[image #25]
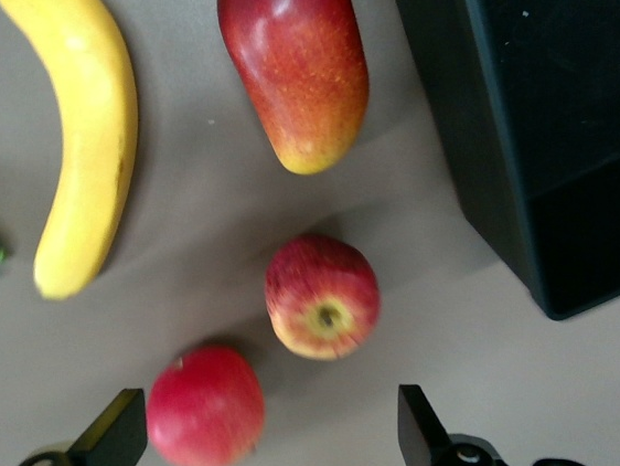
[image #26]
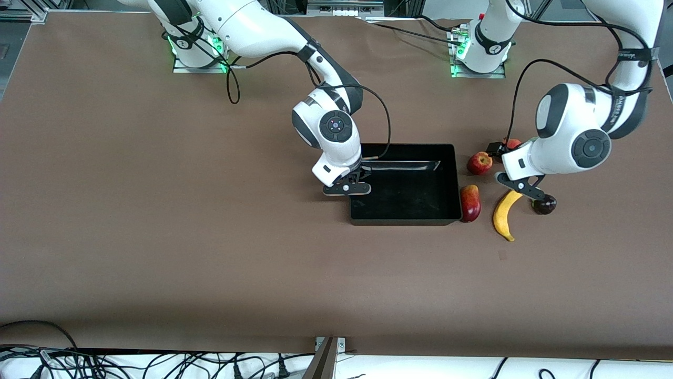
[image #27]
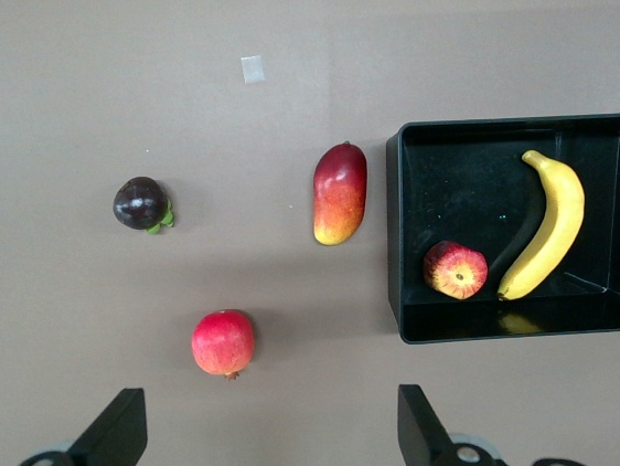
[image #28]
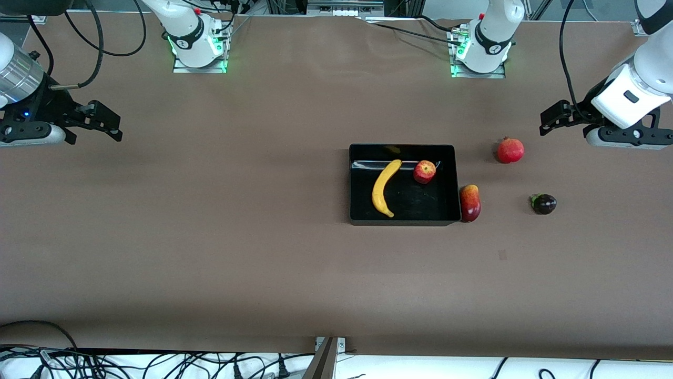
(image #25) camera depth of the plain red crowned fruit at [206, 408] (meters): 0.263
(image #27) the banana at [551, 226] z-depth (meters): 0.537
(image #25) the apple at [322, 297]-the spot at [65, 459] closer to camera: spot at [65, 459]
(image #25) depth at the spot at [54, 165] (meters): 0.245
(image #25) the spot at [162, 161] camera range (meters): 0.253
